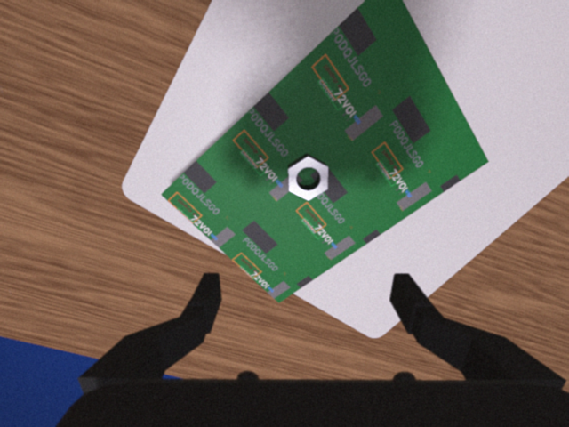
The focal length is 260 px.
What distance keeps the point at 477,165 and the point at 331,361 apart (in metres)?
0.24

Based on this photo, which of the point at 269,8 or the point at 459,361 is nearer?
the point at 459,361

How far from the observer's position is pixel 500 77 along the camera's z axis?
0.589ft

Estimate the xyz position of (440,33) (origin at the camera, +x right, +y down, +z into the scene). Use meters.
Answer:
(0.101, -0.116, 0.169)

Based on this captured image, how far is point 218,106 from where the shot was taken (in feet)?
0.61

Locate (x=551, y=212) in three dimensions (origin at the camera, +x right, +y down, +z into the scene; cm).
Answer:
(22.5, -0.1, 22.0)

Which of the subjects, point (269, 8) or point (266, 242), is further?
point (266, 242)

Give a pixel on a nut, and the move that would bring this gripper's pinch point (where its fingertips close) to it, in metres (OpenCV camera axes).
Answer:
(310, 188), offset (0.009, -0.049, 0.068)

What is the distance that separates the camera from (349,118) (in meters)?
0.17

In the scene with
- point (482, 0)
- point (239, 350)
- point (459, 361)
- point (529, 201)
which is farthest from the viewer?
point (239, 350)

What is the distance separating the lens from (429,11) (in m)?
0.16

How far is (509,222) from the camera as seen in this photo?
223mm

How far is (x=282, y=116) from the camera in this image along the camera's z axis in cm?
17.0

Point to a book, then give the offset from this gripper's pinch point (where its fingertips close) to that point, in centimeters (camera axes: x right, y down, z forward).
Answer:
[347,124], offset (3.2, -9.0, 6.0)

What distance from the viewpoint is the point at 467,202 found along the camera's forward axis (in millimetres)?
215

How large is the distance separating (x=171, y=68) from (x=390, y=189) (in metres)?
0.17

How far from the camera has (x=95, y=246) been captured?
0.754 feet

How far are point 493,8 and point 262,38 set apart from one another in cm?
14.7

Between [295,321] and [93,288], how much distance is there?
0.646 feet
